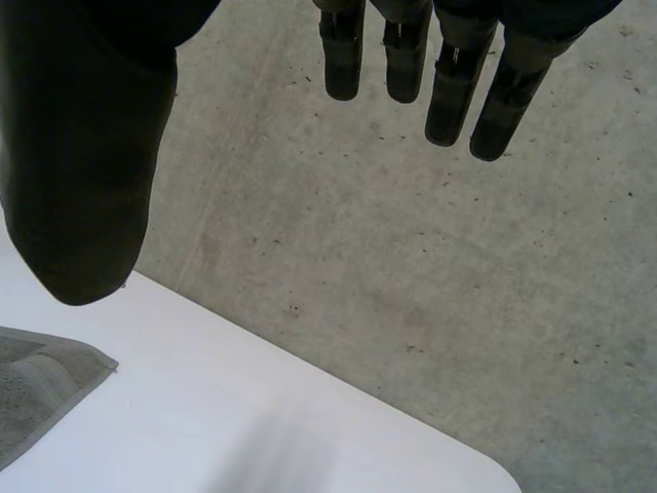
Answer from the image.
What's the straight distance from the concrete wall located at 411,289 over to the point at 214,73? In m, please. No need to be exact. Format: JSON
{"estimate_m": 0.47}

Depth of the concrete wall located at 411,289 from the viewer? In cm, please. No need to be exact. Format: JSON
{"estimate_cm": 65}

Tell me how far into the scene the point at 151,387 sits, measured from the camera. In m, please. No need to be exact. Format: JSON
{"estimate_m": 0.48}

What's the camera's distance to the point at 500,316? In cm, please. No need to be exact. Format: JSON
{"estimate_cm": 63}

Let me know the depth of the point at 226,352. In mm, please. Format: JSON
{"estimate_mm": 616}

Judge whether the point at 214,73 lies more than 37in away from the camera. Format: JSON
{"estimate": false}

